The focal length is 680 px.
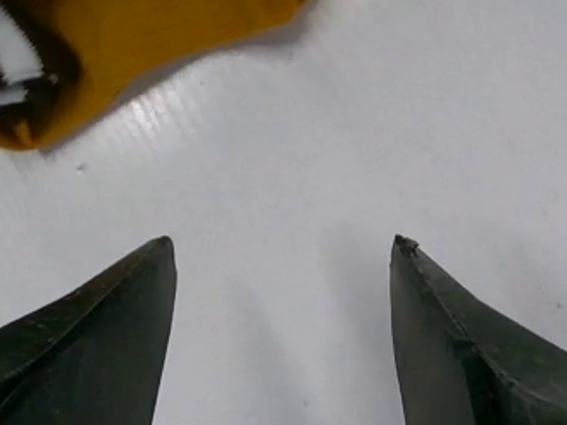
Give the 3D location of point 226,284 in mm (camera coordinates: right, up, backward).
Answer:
(-19, -24, -228)

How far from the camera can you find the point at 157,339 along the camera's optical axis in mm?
138

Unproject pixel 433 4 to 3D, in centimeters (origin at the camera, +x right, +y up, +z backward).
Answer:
(4.7, 6.6, -20.9)

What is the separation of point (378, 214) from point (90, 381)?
5.35 inches

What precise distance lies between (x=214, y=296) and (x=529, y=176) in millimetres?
109

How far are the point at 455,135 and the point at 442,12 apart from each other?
0.039m

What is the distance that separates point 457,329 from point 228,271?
0.456 ft

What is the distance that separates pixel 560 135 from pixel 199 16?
0.119 metres

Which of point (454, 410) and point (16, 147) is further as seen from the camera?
point (16, 147)

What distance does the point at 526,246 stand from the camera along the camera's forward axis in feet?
0.698

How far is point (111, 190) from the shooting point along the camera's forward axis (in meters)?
0.230

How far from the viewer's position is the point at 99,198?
231mm

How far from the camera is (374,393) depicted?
0.736 feet

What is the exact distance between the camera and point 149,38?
21.2 cm

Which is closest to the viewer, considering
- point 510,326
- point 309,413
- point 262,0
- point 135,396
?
point 510,326

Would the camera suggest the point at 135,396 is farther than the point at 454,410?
Yes

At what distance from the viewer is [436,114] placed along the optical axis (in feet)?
0.696

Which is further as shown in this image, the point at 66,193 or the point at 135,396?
the point at 66,193

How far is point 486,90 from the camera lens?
0.687 ft

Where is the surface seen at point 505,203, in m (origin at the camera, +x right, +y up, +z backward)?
(0.070, 0.003, -0.212)

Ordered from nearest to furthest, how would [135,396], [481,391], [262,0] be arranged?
[481,391]
[135,396]
[262,0]

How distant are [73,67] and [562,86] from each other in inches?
6.11

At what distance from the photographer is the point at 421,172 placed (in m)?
0.215
